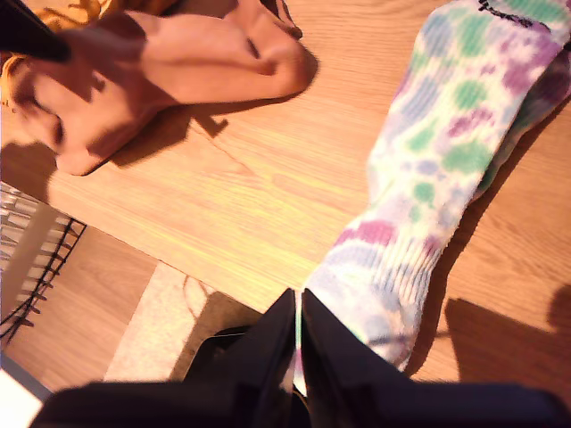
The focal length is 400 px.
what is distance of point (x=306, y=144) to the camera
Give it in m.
Looks like 0.327 meters.

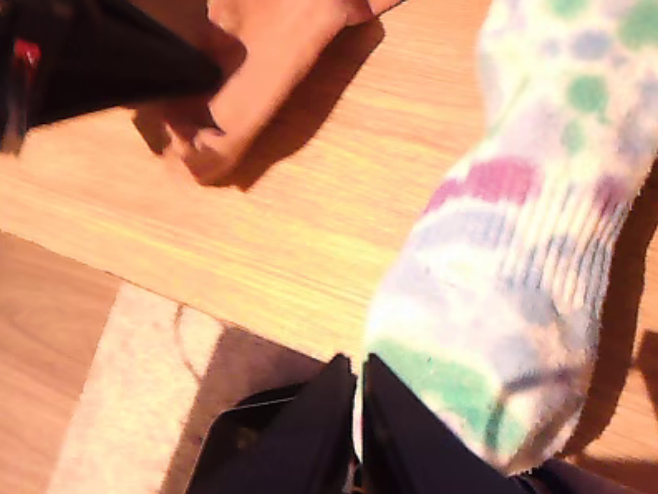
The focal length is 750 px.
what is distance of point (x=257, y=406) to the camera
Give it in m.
Looks like 1.000 meters.

